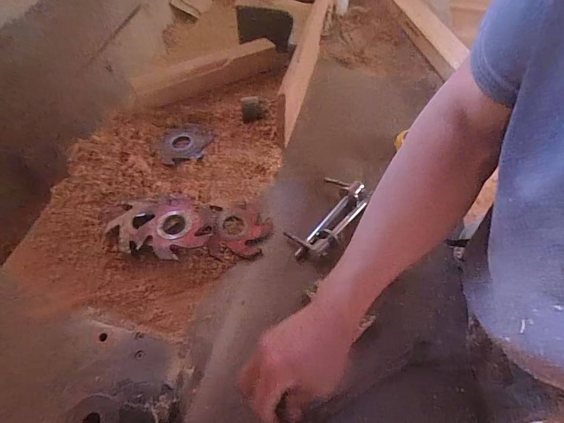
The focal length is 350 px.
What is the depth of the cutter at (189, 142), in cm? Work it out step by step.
Edges: (158, 150), (212, 136)
Physical size parallel to the image plane ≈ 10.7 cm
Apparent size = √((212 − 158)² + (150 − 136)²) = 56 px
Depth = focal length × physical size ÷ apparent size = 350 × 10.7 ÷ 56 = 66.9 cm
